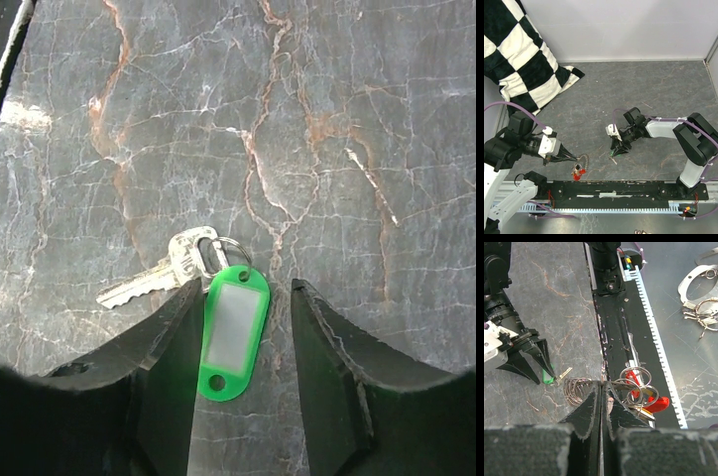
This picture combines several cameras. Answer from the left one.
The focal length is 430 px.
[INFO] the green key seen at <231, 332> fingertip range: 17 millimeters
